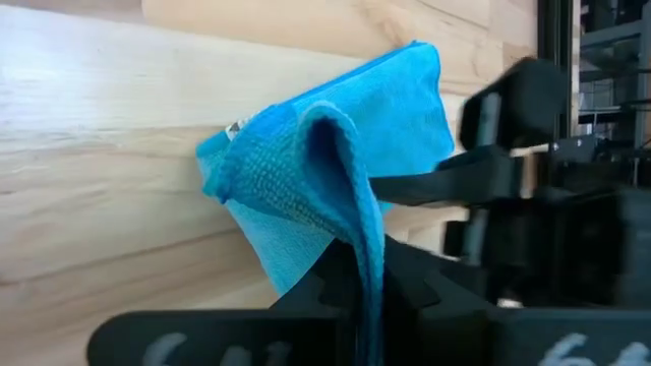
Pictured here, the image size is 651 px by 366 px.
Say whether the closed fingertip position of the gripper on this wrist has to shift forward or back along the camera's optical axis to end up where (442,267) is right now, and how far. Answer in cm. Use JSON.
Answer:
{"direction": "forward", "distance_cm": 4.8}

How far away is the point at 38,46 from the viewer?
0.121 metres

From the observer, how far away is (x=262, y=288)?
0.187 metres

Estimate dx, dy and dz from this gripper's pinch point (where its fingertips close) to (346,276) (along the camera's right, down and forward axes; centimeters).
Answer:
(-0.6, 0.0, -3.8)

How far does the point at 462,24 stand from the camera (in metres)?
0.311

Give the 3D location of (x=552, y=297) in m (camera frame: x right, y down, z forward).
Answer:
(0.100, 0.049, 0.145)

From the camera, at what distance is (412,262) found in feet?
0.257

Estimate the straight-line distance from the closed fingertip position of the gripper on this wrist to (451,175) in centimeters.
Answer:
7.9

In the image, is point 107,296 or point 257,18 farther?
point 257,18

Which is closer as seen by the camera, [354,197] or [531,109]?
[354,197]

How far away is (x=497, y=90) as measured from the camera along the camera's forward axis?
0.184m

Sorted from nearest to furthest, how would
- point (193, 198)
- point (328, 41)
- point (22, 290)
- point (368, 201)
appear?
point (368, 201)
point (22, 290)
point (193, 198)
point (328, 41)

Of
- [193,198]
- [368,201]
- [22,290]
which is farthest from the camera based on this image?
[193,198]

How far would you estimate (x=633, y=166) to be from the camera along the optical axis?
0.398m

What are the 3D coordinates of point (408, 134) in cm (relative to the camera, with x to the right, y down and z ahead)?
(6.0, -3.9, 24.8)

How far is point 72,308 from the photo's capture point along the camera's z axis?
0.432ft

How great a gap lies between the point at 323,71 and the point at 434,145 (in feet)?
0.370

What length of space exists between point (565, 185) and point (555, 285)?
0.361m

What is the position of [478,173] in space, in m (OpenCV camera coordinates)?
(0.073, -0.007, 0.159)

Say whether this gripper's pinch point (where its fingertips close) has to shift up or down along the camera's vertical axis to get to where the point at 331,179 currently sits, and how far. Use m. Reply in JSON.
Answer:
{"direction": "up", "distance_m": 0.021}

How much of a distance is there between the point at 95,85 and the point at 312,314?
0.478ft

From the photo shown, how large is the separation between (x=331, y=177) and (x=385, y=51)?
185 millimetres

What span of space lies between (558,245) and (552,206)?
0.058ft

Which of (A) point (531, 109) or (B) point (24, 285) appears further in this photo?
(A) point (531, 109)

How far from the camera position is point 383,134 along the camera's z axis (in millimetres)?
232

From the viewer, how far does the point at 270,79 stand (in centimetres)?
18.4
